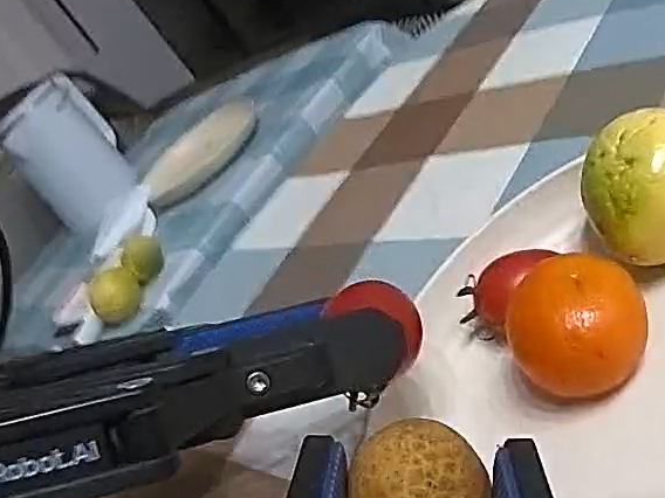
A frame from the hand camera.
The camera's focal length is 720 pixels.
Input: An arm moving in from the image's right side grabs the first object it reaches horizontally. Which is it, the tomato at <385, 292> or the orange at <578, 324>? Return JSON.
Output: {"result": "the orange"}
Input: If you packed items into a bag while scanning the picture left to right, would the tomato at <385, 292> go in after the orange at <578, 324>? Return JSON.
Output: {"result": "no"}
